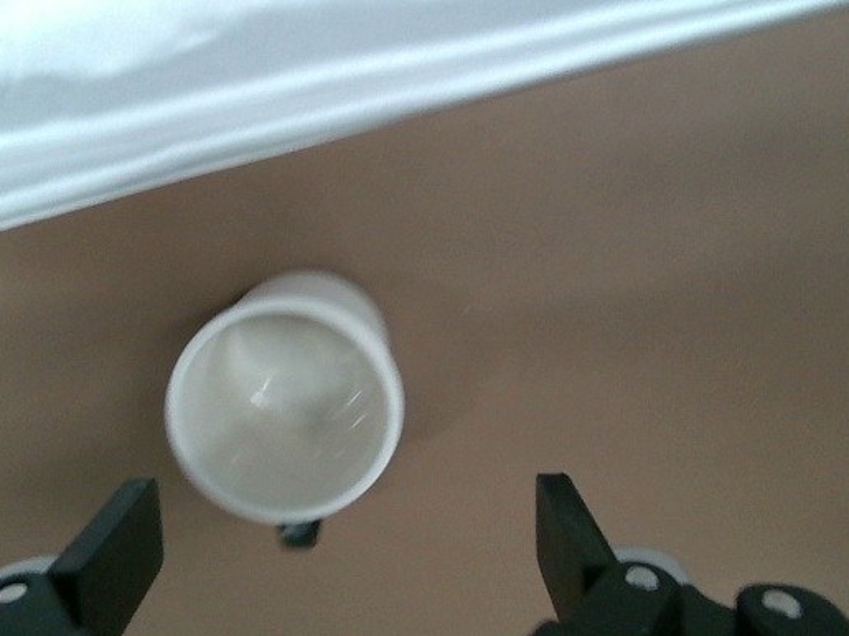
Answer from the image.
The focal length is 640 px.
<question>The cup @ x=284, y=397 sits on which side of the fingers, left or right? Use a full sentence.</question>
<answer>To line up with the cup @ x=284, y=397, the gripper must shift left.</answer>
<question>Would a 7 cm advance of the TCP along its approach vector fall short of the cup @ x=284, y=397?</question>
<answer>yes</answer>
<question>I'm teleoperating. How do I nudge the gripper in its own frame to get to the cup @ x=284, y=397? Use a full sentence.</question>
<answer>The hand-frame displacement from the fingertips to the cup @ x=284, y=397 is 4.4 cm left, 3.5 cm down and 16.5 cm forward.</answer>
